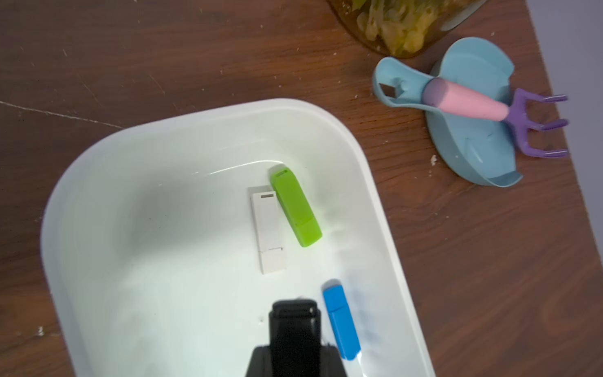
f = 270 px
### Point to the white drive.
(x=268, y=231)

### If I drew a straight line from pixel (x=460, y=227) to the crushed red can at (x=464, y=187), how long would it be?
Can't see any crushed red can.

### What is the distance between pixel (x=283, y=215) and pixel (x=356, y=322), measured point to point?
Roughly 9.9 centimeters.

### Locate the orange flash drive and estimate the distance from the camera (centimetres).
Not found.

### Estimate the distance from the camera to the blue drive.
Roughly 21.2 centimeters.

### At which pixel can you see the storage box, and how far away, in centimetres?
(x=172, y=261), 17.9 centimeters

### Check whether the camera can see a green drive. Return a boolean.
True

